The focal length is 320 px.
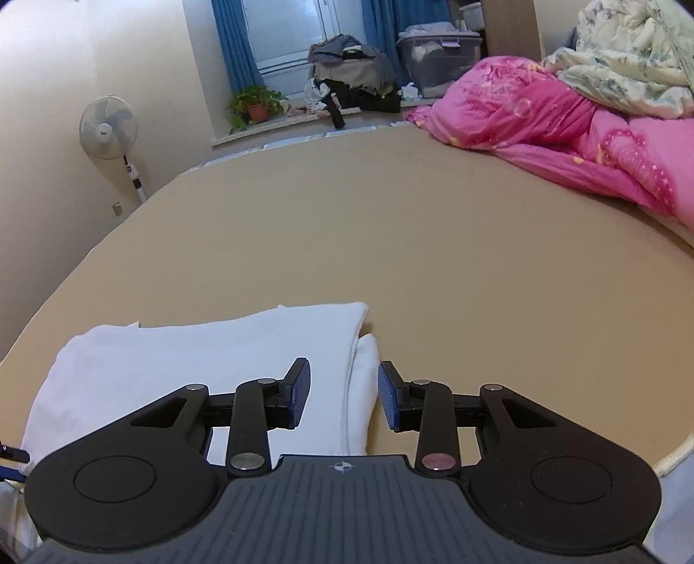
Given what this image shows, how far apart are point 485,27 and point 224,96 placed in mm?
2040

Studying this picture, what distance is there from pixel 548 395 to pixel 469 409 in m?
0.259

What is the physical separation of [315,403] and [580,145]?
0.958 metres

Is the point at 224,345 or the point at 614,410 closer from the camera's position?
the point at 614,410

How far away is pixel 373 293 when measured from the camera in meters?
0.458

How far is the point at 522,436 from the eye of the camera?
6.2 centimetres

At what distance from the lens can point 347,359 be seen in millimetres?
355

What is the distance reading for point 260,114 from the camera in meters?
2.220

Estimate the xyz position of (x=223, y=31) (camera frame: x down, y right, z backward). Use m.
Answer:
(-2.201, -1.072, -1.979)

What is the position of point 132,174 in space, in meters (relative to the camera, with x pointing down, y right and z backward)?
(-0.838, -1.572, -1.881)

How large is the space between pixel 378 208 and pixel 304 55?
2463 millimetres

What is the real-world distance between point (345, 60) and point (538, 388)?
2.415 meters

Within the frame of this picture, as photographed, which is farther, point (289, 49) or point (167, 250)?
point (289, 49)

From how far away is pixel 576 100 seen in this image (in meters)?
0.661

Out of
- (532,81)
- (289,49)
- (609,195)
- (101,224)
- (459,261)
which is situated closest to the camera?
(459,261)

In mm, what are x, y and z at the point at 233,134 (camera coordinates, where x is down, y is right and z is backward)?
(-1100, -818, -2024)

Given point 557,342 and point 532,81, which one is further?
point 532,81

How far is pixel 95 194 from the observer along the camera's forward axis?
1.754m

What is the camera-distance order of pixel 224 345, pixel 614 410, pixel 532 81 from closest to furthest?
pixel 614 410, pixel 224 345, pixel 532 81

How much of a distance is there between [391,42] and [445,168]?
2066mm

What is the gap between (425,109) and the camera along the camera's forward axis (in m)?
1.411

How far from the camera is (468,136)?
37.07 inches

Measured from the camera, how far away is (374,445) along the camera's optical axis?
0.274 m
